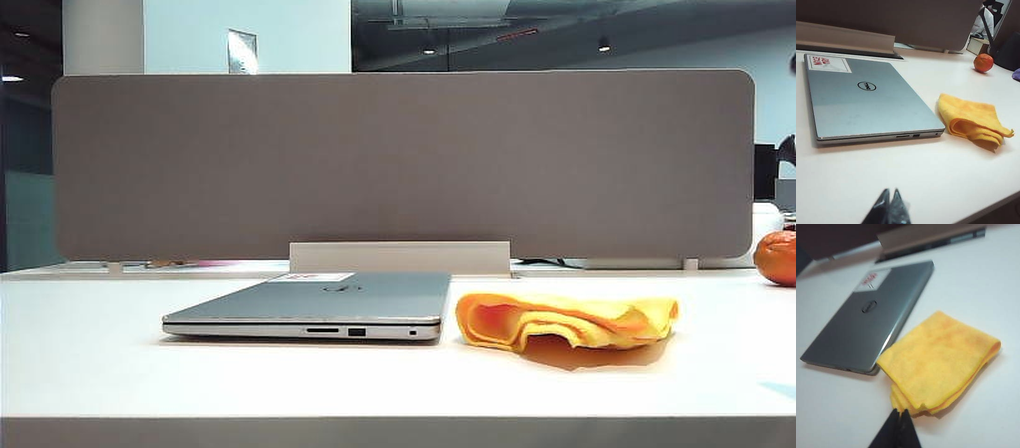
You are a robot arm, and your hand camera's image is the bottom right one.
In the photo, the rag seen at (939, 359) is found to the right of the gripper.
For alignment with the laptop seen at (872, 317), the direction of travel is left.
The gripper's remaining advance to be level with the laptop seen at (872, 317) is 0.359 m.
The gripper's remaining advance to be level with the rag seen at (939, 359) is 0.195 m.
